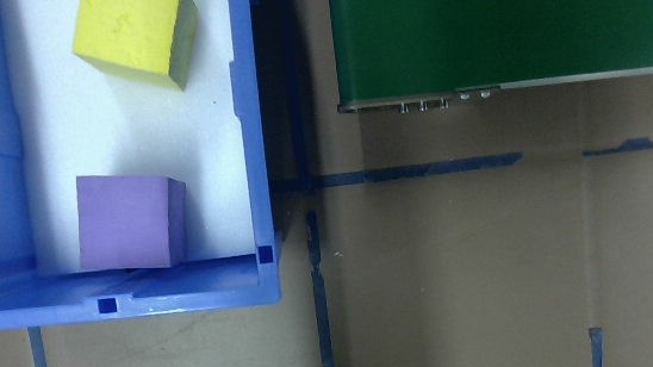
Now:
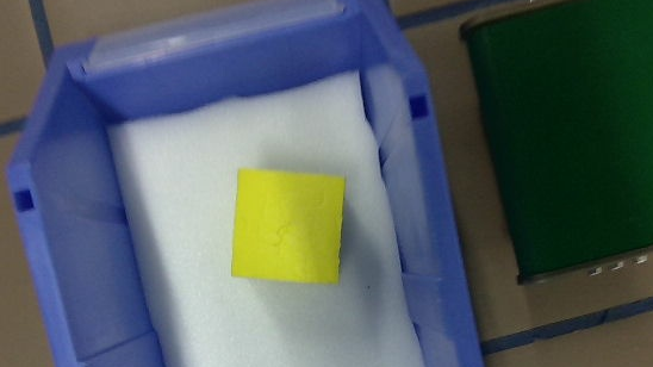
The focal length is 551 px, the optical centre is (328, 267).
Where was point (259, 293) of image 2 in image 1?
[115, 93]
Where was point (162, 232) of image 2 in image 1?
[31, 22]
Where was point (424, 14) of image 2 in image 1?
out of view
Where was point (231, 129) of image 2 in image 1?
out of view
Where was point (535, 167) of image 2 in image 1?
[361, 3]
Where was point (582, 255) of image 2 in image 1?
[390, 89]
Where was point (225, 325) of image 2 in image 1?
[82, 118]
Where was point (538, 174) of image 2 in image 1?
[363, 10]
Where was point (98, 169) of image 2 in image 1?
out of view
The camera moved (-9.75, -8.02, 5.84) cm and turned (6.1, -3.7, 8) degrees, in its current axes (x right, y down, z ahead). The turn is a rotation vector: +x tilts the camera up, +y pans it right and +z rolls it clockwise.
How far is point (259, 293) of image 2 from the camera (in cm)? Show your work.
Same point in image 1: (115, 93)
Lens distortion: small
Corrected for the turn = (115, 93) rotated by (-6.1, 3.7, -8) degrees = (143, 186)
Parallax in x = 143 - 259 = -116 px
Pixels from centre = 143 - 328 = -185 px
Depth = (focal length · move right - pixels from centre · move ahead) / parallax = (551 · (-9.75) - (-185) · 5.84) / (-116) = (-5372.25 - (-1080.4)) / (-116) = -4291.85 / (-116) = 37.0 cm
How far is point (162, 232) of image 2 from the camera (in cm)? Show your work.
Same point in image 1: (31, 22)
Lens distortion: small
Corrected for the turn = (31, 22) rotated by (-6.1, 3.7, -8) degrees = (60, 133)
Parallax in x = 60 - 162 = -102 px
Pixels from centre = 60 - 328 = -268 px
Depth = (focal length · move right - pixels from centre · move ahead) / parallax = (551 · (-9.75) - (-268) · 5.84) / (-102) = (-5372.25 - (-1565.12)) / (-102) = -3807.13 / (-102) = 37.3 cm
